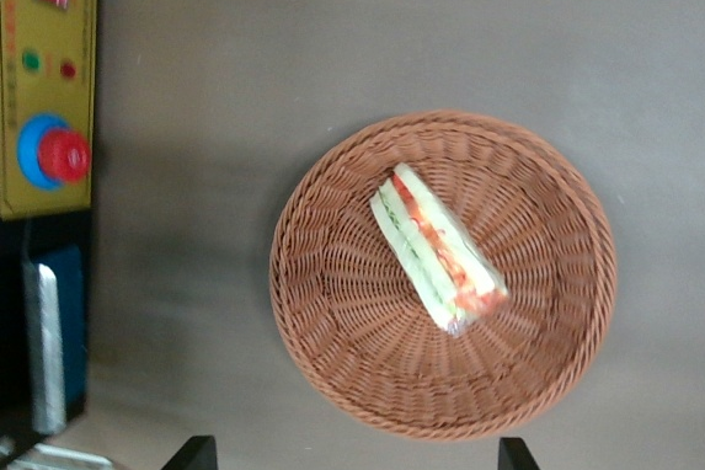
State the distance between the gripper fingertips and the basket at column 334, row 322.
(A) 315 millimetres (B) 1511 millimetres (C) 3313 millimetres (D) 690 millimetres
A
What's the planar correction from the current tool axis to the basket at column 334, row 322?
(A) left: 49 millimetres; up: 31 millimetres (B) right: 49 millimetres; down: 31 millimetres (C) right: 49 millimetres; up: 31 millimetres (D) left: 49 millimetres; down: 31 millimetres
D
